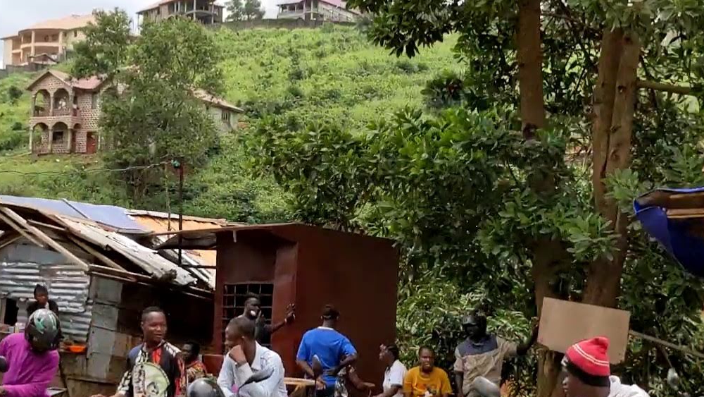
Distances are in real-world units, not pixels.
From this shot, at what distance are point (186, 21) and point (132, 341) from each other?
92.3ft

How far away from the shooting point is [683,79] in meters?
11.8

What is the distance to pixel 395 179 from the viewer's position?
10930mm

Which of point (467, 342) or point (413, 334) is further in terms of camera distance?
point (413, 334)

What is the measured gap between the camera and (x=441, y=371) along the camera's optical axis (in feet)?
32.0

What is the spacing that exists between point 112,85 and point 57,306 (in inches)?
1078

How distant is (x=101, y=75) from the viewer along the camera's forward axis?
41.9 meters

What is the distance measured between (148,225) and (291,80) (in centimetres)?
3650

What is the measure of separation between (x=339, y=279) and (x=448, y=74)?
8.67 feet

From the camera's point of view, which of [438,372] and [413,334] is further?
[413,334]

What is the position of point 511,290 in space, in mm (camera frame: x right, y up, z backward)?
(1728, -993, -12196)

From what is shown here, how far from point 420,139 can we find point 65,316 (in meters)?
5.89

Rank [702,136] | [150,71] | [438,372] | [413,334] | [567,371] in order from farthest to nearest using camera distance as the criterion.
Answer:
[150,71]
[413,334]
[702,136]
[438,372]
[567,371]

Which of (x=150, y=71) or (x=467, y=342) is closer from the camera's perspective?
(x=467, y=342)

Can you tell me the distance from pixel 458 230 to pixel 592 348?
19.2 ft

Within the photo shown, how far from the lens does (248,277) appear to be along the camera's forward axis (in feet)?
41.9

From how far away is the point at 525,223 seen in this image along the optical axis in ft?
32.4

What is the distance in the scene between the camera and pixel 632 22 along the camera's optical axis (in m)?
8.79

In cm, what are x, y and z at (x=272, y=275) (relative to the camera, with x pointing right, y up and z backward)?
(-89, -86, -1254)

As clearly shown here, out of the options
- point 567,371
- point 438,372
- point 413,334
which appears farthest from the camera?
point 413,334

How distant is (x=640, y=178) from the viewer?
11371 millimetres

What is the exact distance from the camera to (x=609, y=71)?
36.0ft

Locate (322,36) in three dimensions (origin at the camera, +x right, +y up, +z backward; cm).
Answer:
(-174, 961, -6679)
